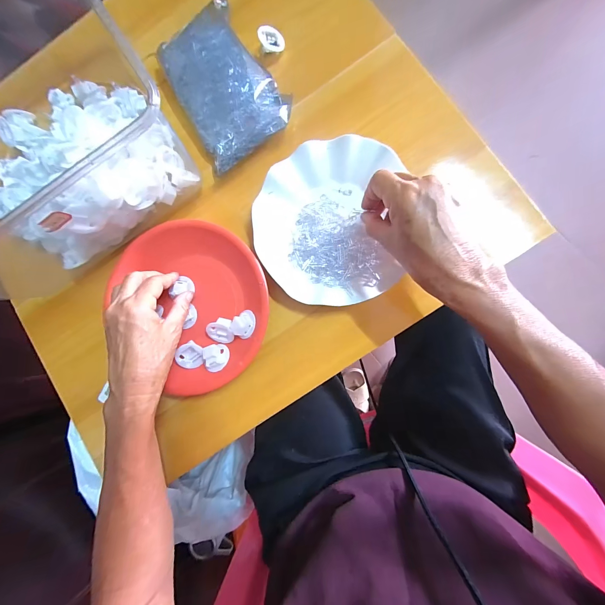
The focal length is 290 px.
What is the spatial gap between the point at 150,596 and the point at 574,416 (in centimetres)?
39.7

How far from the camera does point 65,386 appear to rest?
36.9 cm

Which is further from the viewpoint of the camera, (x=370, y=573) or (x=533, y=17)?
(x=533, y=17)

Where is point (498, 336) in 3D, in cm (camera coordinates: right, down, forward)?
(15.2, 2.7, 22.2)

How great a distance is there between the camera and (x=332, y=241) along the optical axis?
1.039 feet

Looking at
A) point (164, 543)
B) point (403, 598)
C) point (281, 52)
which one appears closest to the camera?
point (403, 598)

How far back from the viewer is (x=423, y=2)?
1.10 meters

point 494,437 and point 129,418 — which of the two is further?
point 494,437

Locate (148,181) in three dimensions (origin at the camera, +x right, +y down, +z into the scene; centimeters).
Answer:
(-16.8, -13.2, 31.2)

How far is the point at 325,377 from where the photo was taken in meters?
0.34

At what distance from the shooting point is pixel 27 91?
42.0cm

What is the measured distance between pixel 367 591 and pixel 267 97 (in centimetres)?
48.3

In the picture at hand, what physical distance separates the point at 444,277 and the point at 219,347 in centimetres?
24.7

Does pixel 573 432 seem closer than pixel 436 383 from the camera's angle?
Yes

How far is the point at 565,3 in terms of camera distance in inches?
36.19

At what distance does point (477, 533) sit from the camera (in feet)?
0.83

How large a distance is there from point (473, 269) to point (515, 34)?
1.40 meters

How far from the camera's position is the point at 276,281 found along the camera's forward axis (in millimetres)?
319

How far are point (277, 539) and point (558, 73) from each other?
156.1 centimetres

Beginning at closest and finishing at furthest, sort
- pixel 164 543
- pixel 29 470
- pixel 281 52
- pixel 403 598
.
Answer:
pixel 403 598 < pixel 164 543 < pixel 281 52 < pixel 29 470

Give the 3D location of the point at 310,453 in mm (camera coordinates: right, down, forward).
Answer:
(11, 209, 394)

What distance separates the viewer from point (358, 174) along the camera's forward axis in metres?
0.33

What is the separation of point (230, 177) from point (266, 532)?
473 mm
